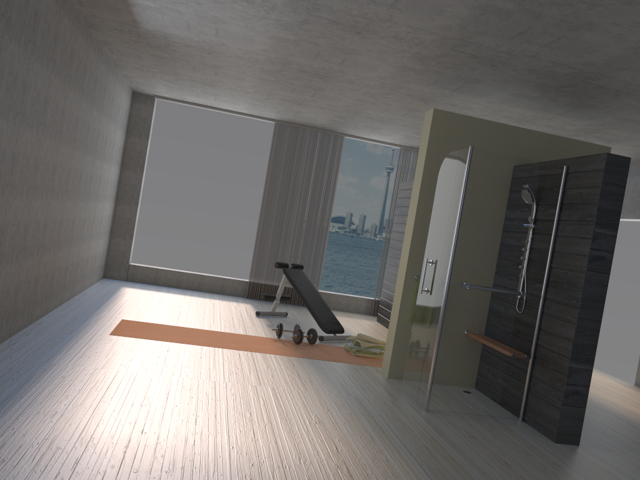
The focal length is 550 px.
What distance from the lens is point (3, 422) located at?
2882 millimetres

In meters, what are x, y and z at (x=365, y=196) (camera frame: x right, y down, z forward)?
(3.20, -3.03, 38.62)

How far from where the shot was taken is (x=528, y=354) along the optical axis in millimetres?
4426

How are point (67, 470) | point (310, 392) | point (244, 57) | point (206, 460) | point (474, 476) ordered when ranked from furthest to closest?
point (244, 57)
point (310, 392)
point (474, 476)
point (206, 460)
point (67, 470)

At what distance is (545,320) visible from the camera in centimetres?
438

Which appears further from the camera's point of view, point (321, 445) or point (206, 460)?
point (321, 445)

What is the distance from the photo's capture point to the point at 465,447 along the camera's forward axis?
3653 mm

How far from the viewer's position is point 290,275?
6937 mm

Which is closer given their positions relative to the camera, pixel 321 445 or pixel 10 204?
pixel 321 445

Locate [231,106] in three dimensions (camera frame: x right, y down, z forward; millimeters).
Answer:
(-1267, -1912, 7941)

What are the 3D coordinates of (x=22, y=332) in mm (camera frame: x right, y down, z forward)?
(-2475, 768, 4615)

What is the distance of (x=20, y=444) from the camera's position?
268 cm

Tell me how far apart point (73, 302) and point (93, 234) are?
1.12 metres

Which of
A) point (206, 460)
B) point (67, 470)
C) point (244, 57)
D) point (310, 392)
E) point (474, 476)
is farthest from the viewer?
point (244, 57)

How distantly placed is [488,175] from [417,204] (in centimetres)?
91

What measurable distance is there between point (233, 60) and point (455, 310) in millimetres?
3258

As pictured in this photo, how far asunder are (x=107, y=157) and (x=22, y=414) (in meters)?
4.58

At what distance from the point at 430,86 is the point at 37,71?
132 inches

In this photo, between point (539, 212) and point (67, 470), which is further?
point (539, 212)

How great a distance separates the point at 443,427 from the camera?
3987 millimetres

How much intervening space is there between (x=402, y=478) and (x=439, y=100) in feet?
12.9

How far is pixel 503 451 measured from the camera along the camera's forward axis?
3.69m

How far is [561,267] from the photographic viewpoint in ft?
14.1
